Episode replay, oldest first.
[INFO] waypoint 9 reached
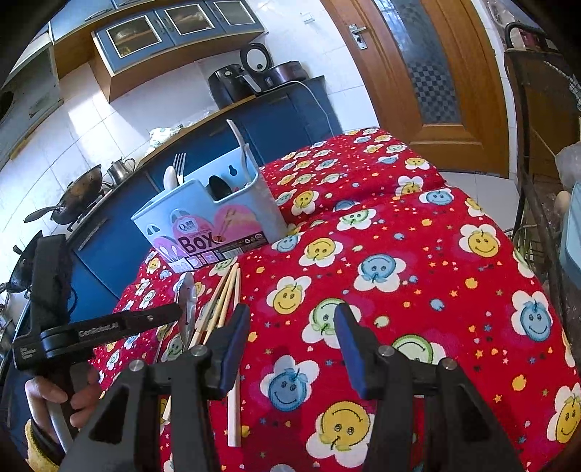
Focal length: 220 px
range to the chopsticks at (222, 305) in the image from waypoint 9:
0.21 metres.
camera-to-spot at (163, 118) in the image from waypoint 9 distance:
0.99 metres.
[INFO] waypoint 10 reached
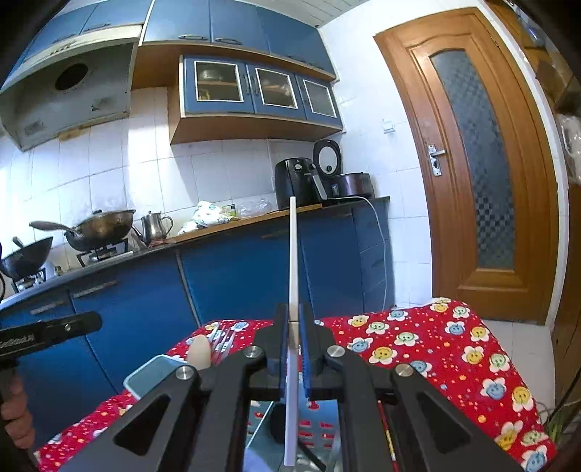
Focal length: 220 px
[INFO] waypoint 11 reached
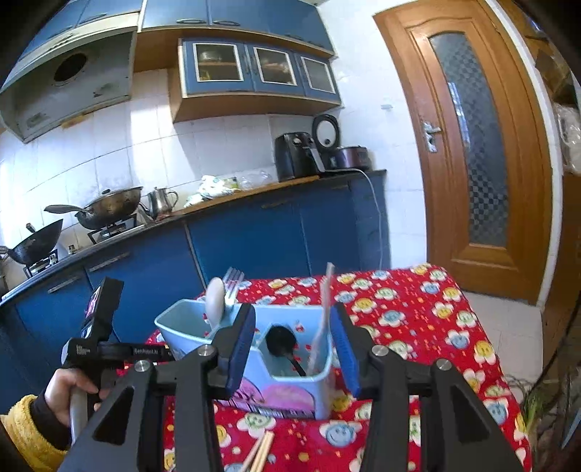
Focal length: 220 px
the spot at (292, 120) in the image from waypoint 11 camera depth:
1.44 metres.
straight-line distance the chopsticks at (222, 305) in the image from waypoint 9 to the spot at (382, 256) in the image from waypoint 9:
0.15 metres.
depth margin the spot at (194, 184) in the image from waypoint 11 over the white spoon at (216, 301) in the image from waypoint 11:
0.89 metres.
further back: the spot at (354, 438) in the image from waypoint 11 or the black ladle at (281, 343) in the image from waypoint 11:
The black ladle at (281, 343) in the image from waypoint 11.
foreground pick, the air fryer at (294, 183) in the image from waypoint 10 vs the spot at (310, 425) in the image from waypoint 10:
The spot at (310, 425) in the image from waypoint 10.
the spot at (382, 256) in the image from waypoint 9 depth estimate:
0.16 metres.
